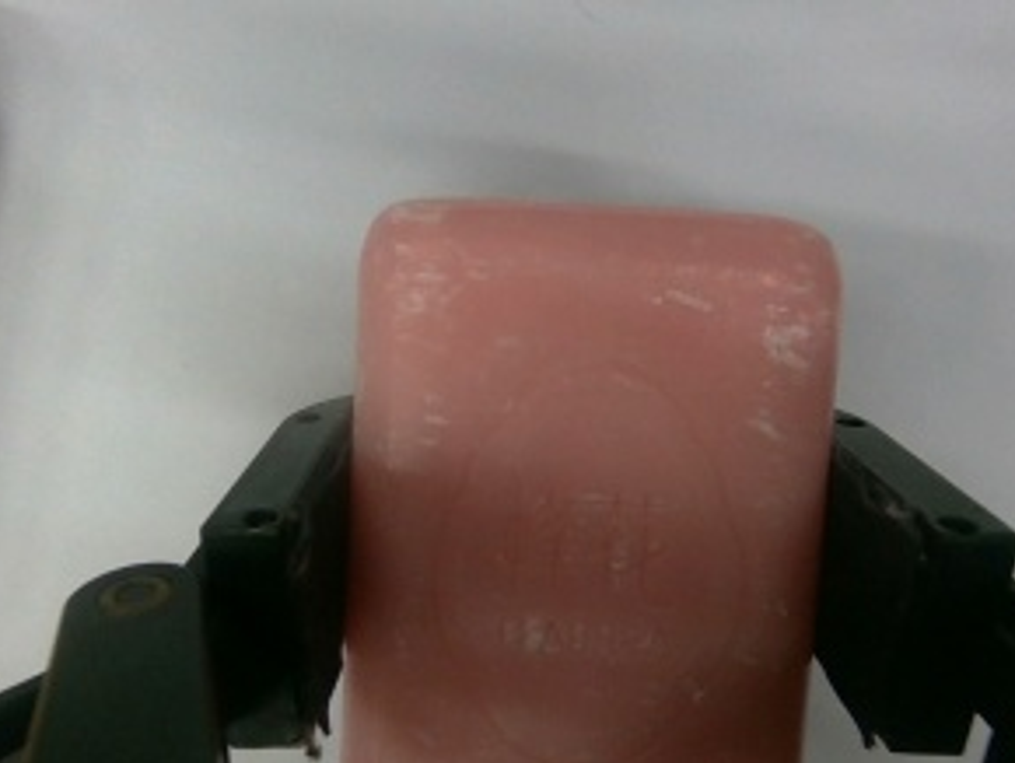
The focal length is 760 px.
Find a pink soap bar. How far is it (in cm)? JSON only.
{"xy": [593, 397], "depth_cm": 7.0}
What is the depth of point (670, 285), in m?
0.069
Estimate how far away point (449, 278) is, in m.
0.070
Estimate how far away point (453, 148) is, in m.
0.149
